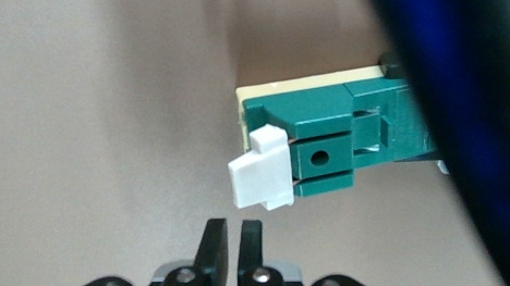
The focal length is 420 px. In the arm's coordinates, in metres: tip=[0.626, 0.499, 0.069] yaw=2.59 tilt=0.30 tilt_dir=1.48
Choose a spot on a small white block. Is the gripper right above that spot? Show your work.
Small white block: pixel (260, 174)
Spot straight below the gripper: (221, 150)
Error right in the image ≈ 0.014 m
Error up in the image ≈ 0.017 m (measured parallel to the ground, though from here the point appears below the landing spot)
Image right, in the arm's axes = (cos(yaw), sin(yaw)) = (cos(2.59), sin(2.59)) = (-0.852, 0.524)
Image up, in the arm's axes = (-sin(yaw), cos(yaw)) = (-0.524, -0.852)
Move = error right × image right + error up × image up = 0.014 × (-0.852, 0.524) + 0.017 × (-0.524, -0.852) = (-0.021, -0.007) m
Goal = tip + move = (0.626, 0.499) + (-0.021, -0.007) = (0.605, 0.492) m
Distance to move = √((-0.021)² + (-0.007)²) = 0.022 m
Lined up (within 0.02 m)? 0.022 ≥ 0.02, so no
